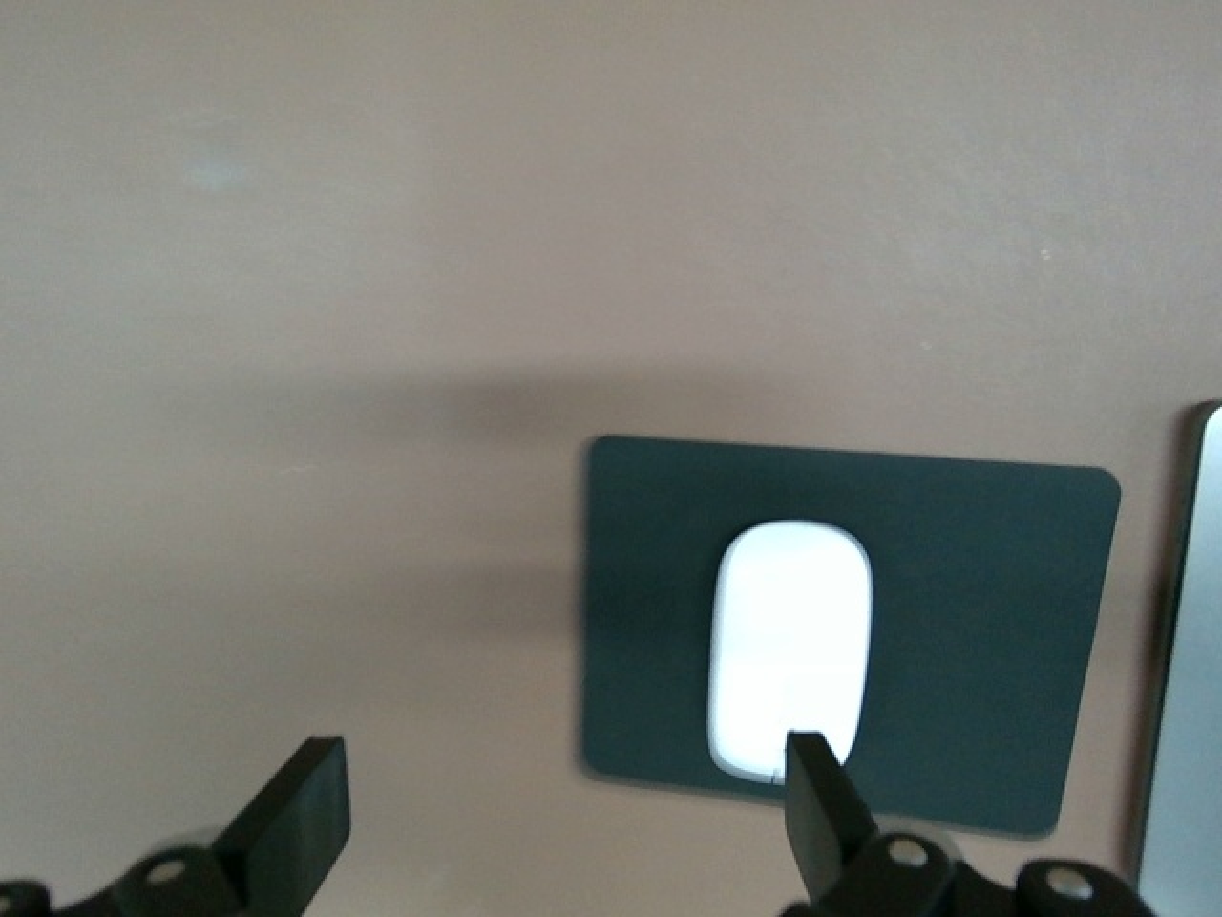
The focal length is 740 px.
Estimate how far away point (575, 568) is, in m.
0.317
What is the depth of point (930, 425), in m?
0.279
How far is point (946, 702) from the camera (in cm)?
30.3
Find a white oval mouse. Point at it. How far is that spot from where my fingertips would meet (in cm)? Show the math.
Where the fingertips would meet: at (570, 746), depth: about 16.4 cm
White oval mouse: at (791, 606), depth: about 29.3 cm
Ahead = object depth - fingertip depth = 29.3 - 16.4 = 12.9 cm
Right of the fingertips: about 7.9 cm
Down from the fingertips: about -0.7 cm
Straight-line distance = sqrt(ahead^2 + right^2 + down^2) = sqrt(12.9^2 + 7.9^2 + (-0.7)^2) = 15.1 cm
